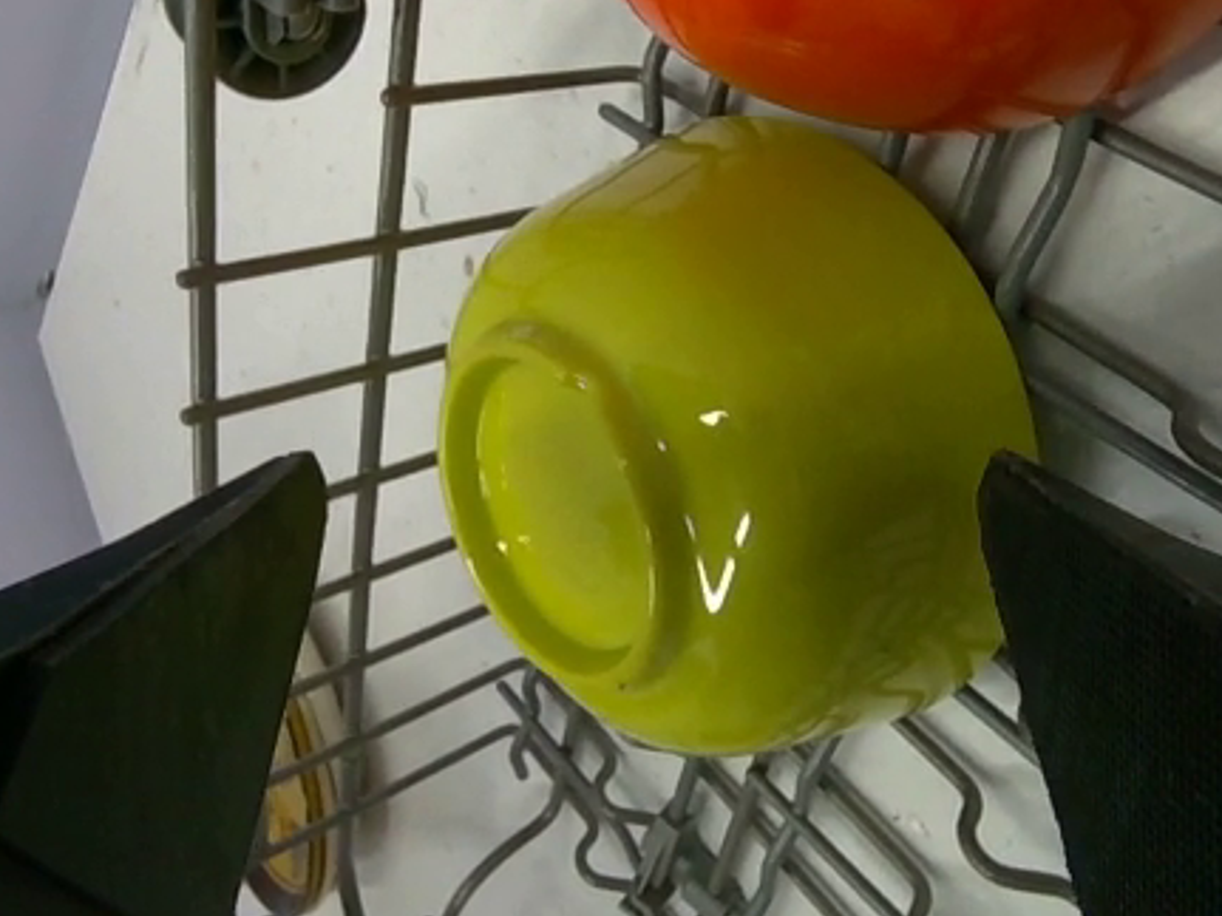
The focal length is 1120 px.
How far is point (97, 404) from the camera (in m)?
0.67
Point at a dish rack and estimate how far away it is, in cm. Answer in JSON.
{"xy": [724, 857], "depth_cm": 26.1}
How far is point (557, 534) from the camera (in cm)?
18.0
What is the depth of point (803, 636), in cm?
15.6
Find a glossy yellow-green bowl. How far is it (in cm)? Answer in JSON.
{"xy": [735, 389], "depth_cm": 15.1}
